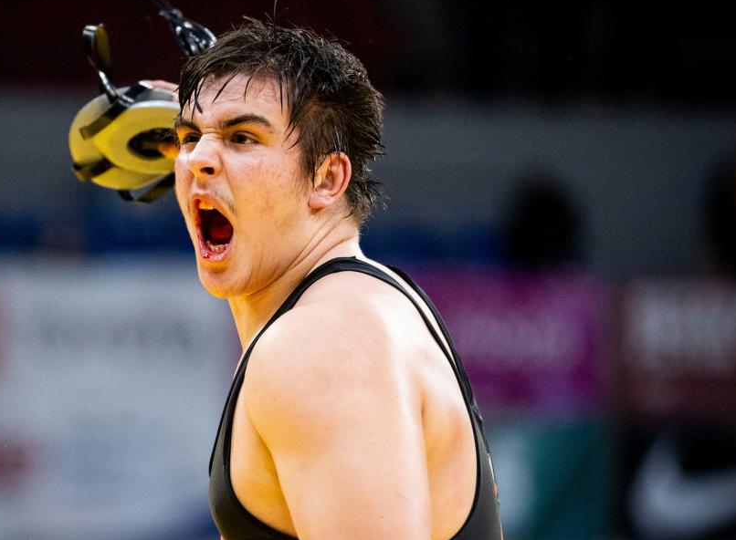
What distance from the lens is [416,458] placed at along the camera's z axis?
3595 millimetres

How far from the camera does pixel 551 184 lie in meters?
17.6

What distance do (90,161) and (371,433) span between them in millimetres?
2726

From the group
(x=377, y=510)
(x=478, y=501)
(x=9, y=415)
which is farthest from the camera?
(x=9, y=415)

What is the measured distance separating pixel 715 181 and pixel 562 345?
514 cm

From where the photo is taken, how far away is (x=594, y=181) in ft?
70.3

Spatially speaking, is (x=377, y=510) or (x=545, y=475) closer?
(x=377, y=510)

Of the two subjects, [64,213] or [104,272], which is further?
[64,213]

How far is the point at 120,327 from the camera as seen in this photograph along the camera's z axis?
47.3ft

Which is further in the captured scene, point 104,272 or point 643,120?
point 643,120

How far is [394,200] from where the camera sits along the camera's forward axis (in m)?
21.1

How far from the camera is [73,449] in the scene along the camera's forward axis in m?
14.1

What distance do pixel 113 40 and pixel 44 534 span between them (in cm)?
713

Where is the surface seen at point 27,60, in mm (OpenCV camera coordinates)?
(-2967, -1828, 21507)

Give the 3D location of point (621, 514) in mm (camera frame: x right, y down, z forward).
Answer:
(1531, 1476, 14902)

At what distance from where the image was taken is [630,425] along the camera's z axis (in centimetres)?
1501

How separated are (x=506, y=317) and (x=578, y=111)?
22.1ft

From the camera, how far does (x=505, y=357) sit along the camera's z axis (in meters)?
14.9

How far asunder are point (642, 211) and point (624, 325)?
6664 mm

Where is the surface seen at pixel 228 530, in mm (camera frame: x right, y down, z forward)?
(-232, 435, 4110)

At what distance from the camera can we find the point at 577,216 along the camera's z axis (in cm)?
1928

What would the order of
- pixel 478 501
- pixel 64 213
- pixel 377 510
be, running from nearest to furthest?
pixel 377 510 < pixel 478 501 < pixel 64 213

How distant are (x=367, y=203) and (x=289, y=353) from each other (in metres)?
1.11
